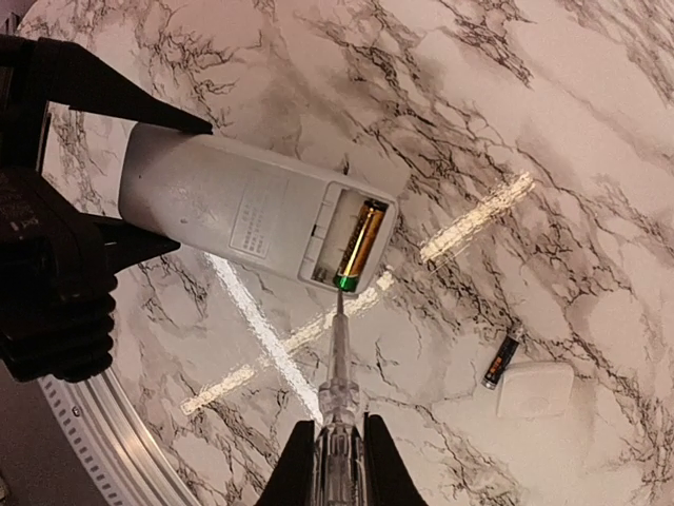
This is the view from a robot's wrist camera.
Estimate the camera's range to pixel x=509, y=152. (in cm)
20.1
Could you estimate how far pixel x=345, y=474 is from the camera? (in cm)
7.1
Pick the nearer of pixel x=256, y=186 and pixel x=430, y=240.
pixel x=256, y=186
Depth to pixel x=364, y=296, please. (in cm)
21.7
From where this photo was taken, how far away is pixel x=600, y=53? (in cm)
18.4
Pixel x=509, y=152 and pixel x=256, y=186: distance? (in cm)
15.4
How far into the scene is pixel x=66, y=95, counting from the camera? (in cm)
8.9
